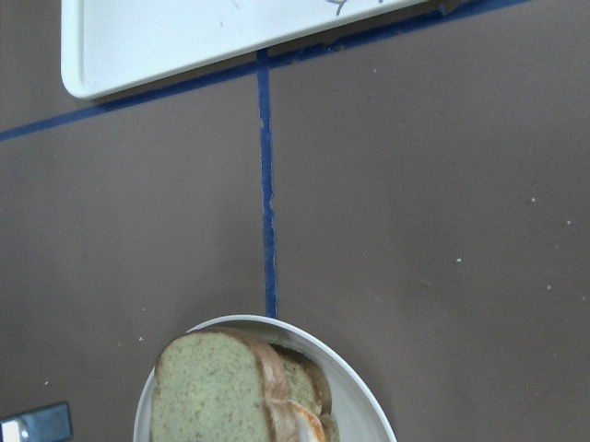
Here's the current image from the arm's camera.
Pixel column 333, row 311 appears at a camera distance of 0.29 m.
The z-distance from the camera to pixel column 22, row 284 is 0.42 m.
Comparing how far pixel column 376, row 57 and pixel column 553, row 257 are from the camera, the nearer is pixel column 553, row 257.
From where the picture was taken, pixel column 367, row 150 is about 0.28 m away.
From where the picture was taken, pixel column 539, row 124 is about 0.24 m away.
The actual distance between pixel column 376, row 57 and pixel column 333, row 311 is close to 0.17 m.
Pixel column 151, row 335 lies at roughly 0.35 m from the camera.
